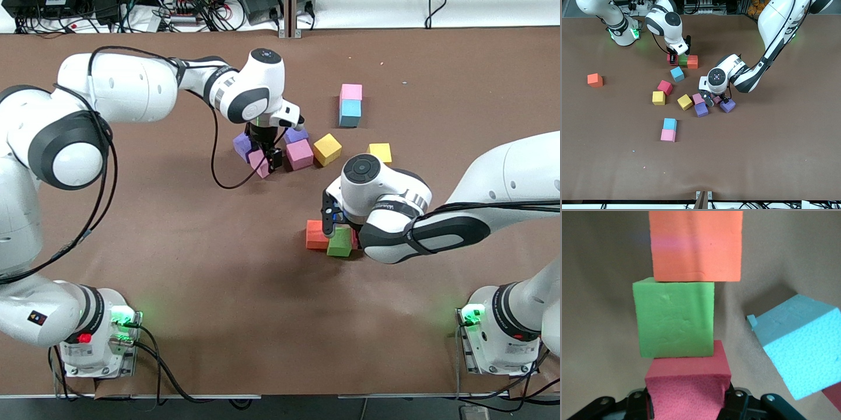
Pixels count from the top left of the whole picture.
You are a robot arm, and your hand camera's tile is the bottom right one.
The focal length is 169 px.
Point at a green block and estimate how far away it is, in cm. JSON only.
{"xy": [676, 317], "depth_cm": 11.6}
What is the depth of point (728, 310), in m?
0.182
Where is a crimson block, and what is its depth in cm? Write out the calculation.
Pixel: (687, 387)
Endpoints: (650, 395), (730, 376)
Apparent size = √((730 − 650)² + (395 − 376)²) = 82 px
Actual size ≈ 5.5 cm
Depth = focal length × actual size ÷ apparent size = 169 × 5.5 ÷ 82 = 11.3 cm
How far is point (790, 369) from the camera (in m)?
0.132
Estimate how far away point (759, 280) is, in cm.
17.2
